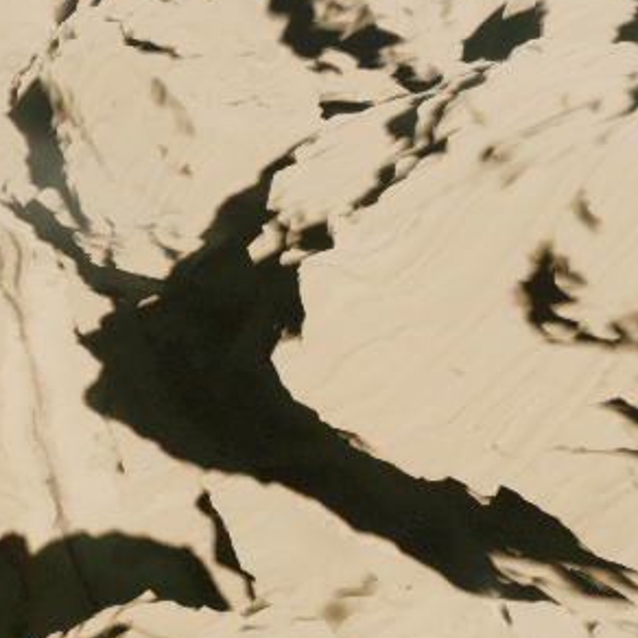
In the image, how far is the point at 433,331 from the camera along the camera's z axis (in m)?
35.6

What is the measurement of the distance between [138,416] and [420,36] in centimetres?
3458

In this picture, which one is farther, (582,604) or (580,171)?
(582,604)

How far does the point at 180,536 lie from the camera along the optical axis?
44887mm

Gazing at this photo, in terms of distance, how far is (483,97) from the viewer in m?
40.3

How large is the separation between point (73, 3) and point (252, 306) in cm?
4154

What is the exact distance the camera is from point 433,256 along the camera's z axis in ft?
118

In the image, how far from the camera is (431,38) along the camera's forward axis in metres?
53.6

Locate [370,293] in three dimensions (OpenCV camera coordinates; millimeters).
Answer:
(2321, -1411, 34233)

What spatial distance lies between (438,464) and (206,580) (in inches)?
695

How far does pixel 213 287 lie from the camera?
4453cm

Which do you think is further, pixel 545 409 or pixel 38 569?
pixel 38 569

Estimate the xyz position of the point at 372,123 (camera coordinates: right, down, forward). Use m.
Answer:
(3.53, -12.99, 45.42)

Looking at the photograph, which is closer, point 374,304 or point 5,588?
point 374,304

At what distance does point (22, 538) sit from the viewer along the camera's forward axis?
133ft

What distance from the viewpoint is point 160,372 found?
50245 mm

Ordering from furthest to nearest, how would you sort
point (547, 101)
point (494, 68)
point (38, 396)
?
point (38, 396) → point (494, 68) → point (547, 101)

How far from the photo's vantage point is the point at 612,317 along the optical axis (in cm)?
3394

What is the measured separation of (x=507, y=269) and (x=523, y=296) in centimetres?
142

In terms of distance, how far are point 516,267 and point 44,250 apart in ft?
116

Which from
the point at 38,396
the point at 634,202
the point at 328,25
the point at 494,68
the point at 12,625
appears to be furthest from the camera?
the point at 328,25

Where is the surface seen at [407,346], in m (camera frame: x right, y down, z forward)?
(4.01, 1.00, 34.85)

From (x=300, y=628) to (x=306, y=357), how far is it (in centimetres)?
1320
